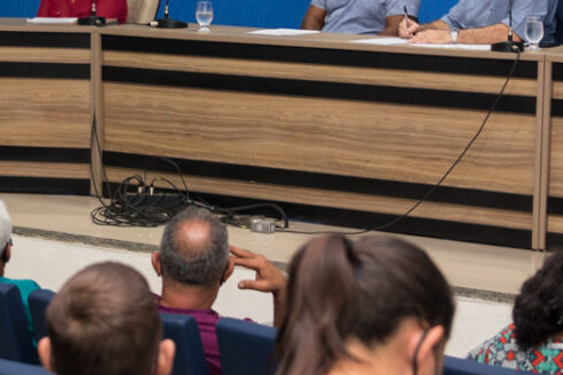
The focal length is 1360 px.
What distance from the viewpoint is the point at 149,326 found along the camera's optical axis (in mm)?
1862

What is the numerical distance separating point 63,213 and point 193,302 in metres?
2.38

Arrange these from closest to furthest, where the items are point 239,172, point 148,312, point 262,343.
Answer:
point 148,312 < point 262,343 < point 239,172

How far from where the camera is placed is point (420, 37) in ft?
16.4

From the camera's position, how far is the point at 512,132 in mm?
4688

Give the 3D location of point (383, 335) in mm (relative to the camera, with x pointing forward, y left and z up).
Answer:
(1555, -115, -168)

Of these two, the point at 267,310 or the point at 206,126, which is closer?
the point at 267,310

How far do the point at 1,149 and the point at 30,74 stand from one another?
33 cm

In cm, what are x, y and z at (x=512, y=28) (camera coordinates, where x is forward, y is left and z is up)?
(515, -86, 60)

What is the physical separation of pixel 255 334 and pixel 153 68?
2979mm

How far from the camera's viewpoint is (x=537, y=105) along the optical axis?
4.63m

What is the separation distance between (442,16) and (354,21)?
1.25 metres

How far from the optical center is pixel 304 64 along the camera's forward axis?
5049mm

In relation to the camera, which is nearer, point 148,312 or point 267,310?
point 148,312

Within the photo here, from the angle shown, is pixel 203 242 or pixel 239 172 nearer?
pixel 203 242

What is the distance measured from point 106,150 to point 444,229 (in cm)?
146

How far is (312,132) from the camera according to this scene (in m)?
5.08

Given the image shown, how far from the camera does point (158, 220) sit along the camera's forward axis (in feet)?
16.5

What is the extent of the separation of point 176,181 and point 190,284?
248cm

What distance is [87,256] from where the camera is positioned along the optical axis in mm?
4752

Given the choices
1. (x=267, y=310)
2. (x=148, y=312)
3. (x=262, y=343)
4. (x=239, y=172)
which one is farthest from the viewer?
(x=239, y=172)

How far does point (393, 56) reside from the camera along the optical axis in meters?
4.87

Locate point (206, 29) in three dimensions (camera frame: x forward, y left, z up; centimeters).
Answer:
(536, 30, 62)
